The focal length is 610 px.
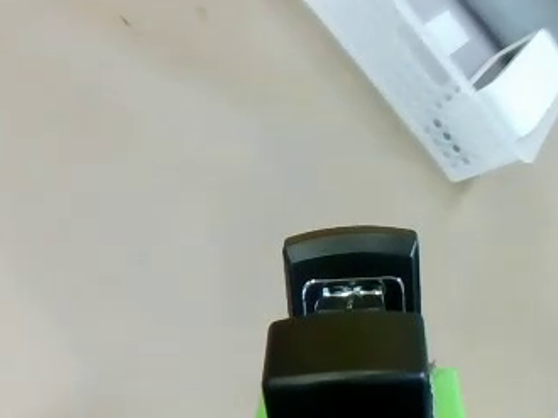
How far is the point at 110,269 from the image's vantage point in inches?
12.20

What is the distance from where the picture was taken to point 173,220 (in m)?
0.338

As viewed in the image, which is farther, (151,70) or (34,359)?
(151,70)

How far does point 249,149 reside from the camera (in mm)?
380

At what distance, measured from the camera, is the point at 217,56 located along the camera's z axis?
1.287 ft

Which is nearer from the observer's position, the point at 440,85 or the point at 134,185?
the point at 134,185

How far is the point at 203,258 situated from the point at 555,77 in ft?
1.082

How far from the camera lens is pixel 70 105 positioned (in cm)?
32.8

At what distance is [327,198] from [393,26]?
134 millimetres

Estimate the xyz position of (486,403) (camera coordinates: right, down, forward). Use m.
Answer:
(0.149, 0.140, 0.408)

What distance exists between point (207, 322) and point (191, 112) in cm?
12.8

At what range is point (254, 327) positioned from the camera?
0.340m

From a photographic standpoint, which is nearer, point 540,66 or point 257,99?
point 257,99

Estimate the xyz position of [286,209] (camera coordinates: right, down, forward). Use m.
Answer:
(0.005, 0.000, 0.380)

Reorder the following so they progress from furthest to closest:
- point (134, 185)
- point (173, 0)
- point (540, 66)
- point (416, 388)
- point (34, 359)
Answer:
1. point (540, 66)
2. point (173, 0)
3. point (134, 185)
4. point (34, 359)
5. point (416, 388)

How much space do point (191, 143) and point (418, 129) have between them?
18.8cm

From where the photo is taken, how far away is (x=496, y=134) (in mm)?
410

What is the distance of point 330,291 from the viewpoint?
13.8 centimetres

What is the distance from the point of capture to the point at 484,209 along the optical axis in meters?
0.480

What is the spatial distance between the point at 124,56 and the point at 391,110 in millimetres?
209

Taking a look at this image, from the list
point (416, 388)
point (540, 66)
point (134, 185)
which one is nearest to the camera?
point (416, 388)

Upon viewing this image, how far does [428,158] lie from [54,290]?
0.975ft

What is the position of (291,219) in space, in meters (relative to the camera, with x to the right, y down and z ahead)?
(0.008, 0.006, 0.379)
